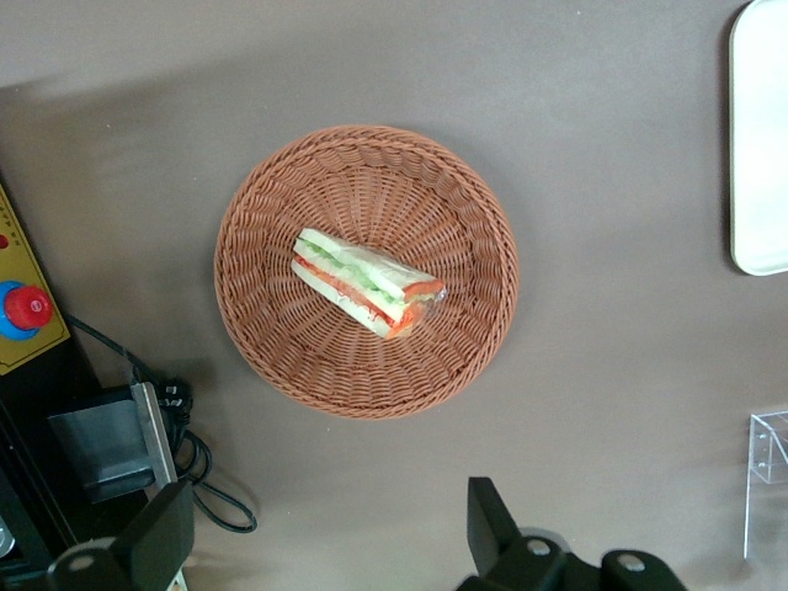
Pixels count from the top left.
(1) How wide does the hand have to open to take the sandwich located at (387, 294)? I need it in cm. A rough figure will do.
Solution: 6
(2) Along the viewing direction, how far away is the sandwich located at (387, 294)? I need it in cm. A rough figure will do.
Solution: 40
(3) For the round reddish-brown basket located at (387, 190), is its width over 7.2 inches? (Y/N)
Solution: Y
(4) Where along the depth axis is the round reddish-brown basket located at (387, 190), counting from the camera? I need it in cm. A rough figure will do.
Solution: 47
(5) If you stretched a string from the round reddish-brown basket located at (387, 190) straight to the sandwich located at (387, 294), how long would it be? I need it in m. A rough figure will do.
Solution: 0.13
